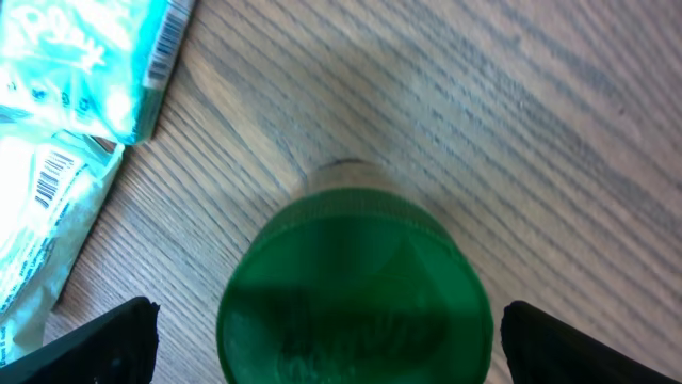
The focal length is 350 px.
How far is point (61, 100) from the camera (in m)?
0.130
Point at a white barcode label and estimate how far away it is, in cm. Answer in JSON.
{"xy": [172, 31], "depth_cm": 13.5}
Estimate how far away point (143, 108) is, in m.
0.137
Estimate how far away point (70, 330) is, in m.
0.179
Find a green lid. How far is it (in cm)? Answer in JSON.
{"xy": [354, 305], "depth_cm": 7.8}
